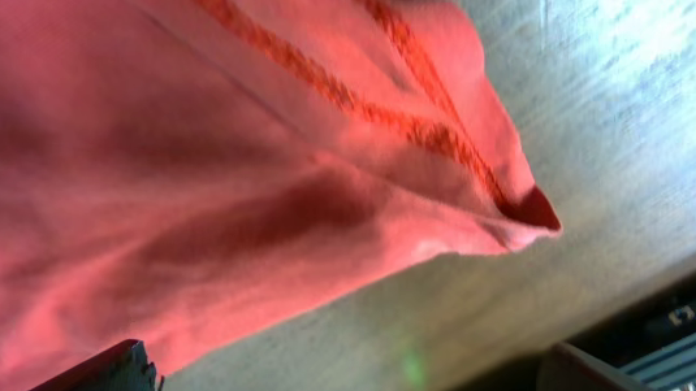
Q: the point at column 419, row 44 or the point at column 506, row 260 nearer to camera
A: The point at column 419, row 44.
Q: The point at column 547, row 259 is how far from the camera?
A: 16.6 centimetres.
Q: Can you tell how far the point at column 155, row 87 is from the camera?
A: 10.2 centimetres.
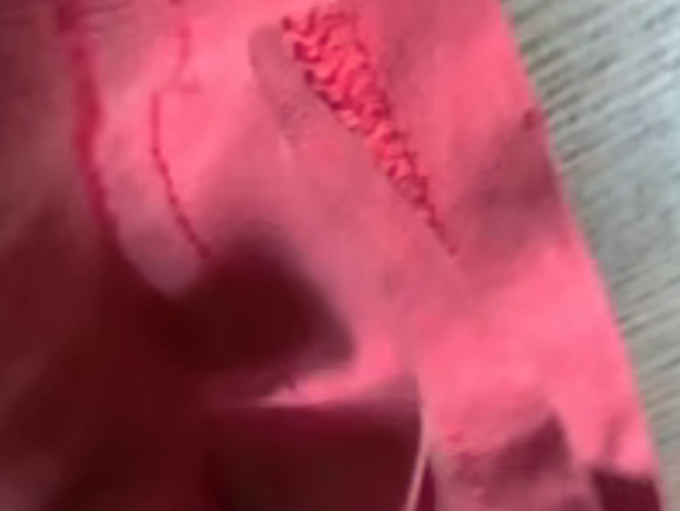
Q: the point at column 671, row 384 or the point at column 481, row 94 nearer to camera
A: The point at column 481, row 94.
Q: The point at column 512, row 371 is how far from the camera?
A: 11.7 centimetres.
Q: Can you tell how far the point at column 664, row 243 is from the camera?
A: 12.0 centimetres.
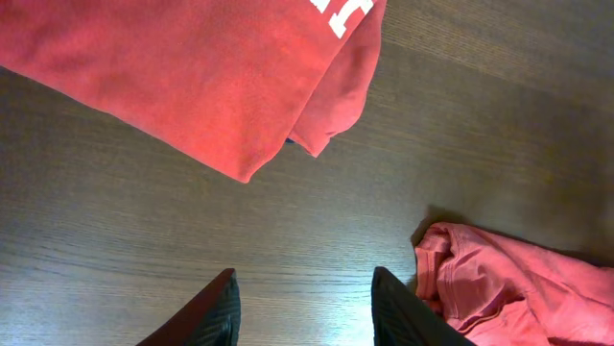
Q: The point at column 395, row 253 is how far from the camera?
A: 35.4 centimetres.
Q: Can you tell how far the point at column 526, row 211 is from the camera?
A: 38.7 centimetres.
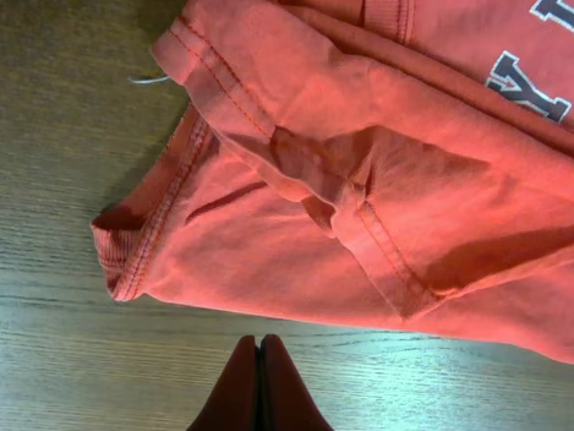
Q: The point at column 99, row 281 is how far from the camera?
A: 18.5 centimetres.
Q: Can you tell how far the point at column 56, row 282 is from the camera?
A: 18.2 centimetres.
